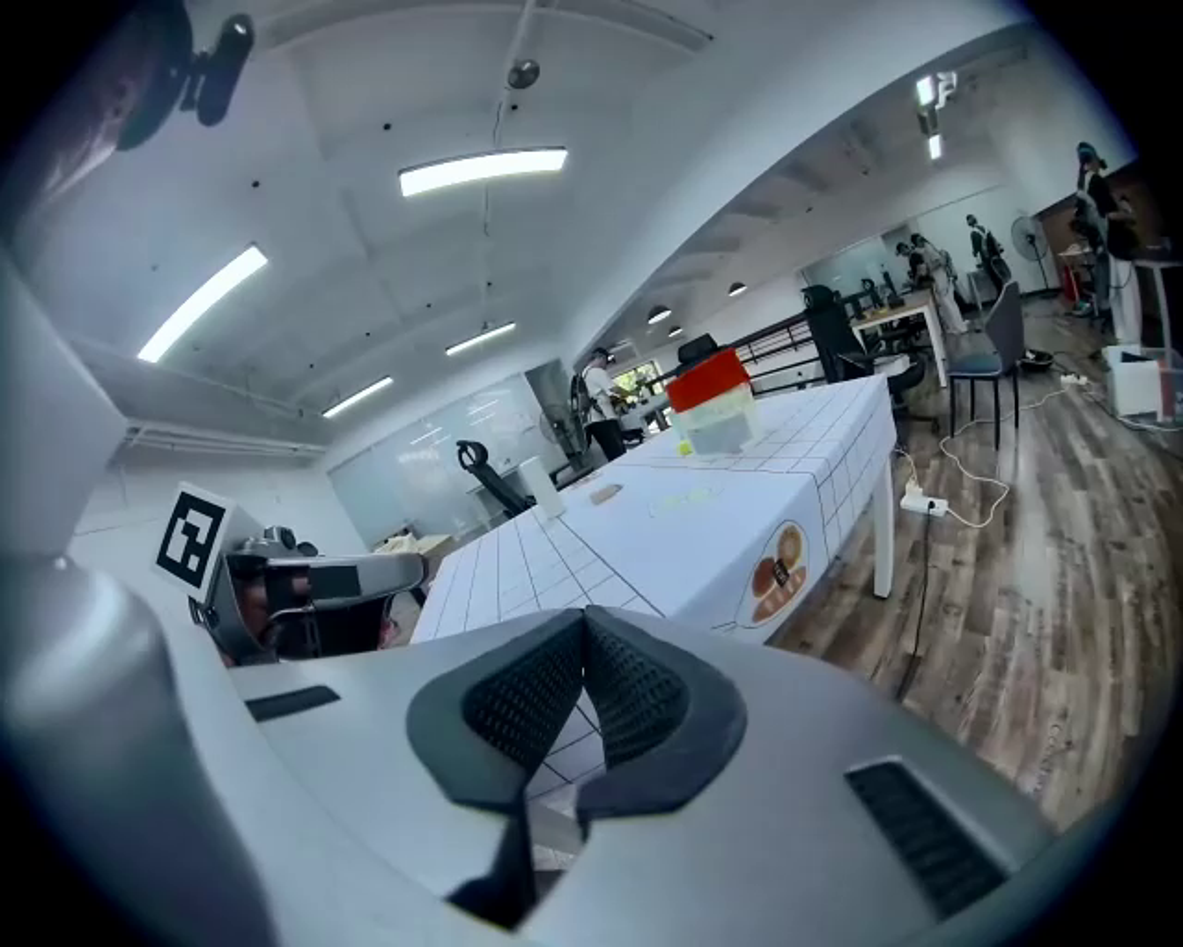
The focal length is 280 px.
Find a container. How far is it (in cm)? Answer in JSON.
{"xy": [712, 402], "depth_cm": 54.9}
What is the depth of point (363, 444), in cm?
416.7
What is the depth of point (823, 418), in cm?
48.9
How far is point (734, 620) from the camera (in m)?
0.28
